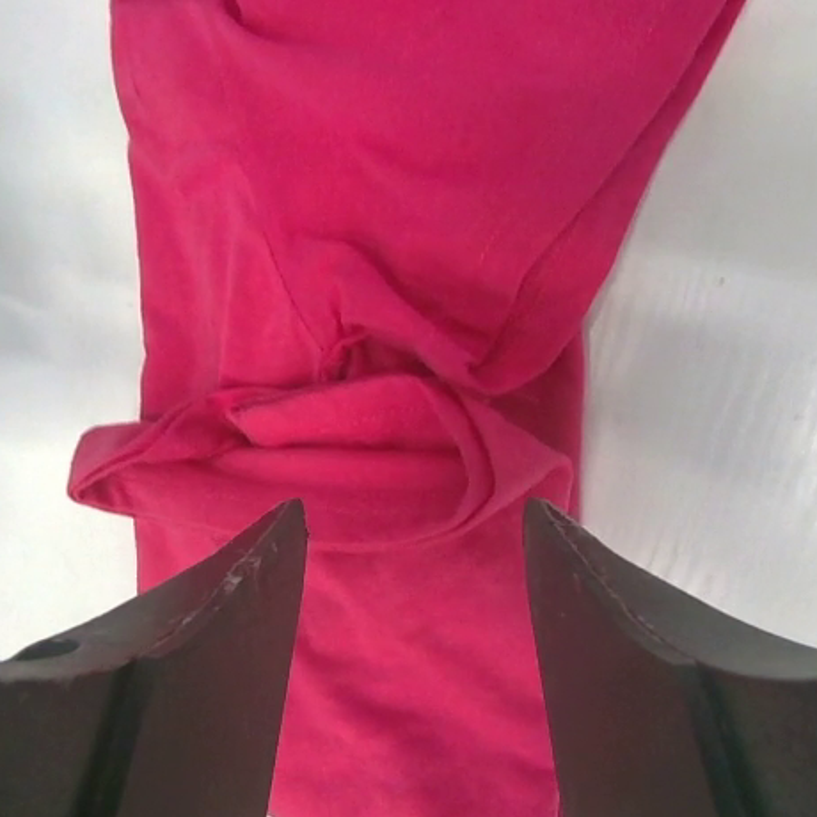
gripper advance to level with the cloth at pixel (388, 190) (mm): 119
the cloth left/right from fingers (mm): left: 9
